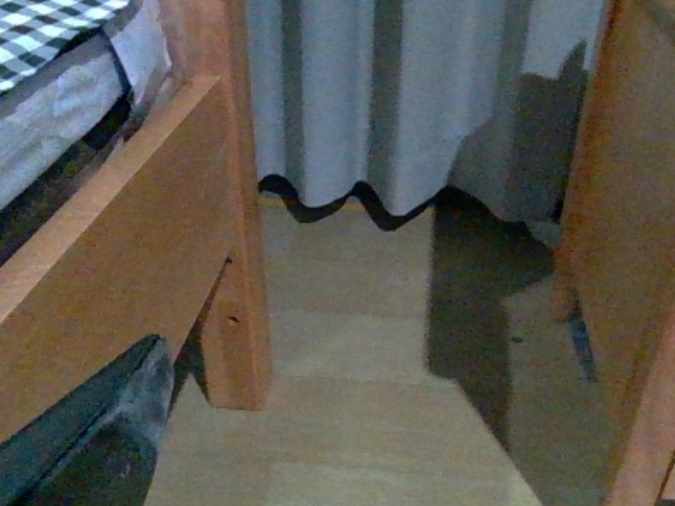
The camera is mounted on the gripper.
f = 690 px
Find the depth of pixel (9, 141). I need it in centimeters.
33.5 centimetres.

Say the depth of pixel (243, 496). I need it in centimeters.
67.4 centimetres.

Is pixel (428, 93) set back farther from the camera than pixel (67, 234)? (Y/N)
Y.

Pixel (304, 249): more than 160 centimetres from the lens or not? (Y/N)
N.

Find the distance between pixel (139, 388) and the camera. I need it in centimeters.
9.3 centimetres.

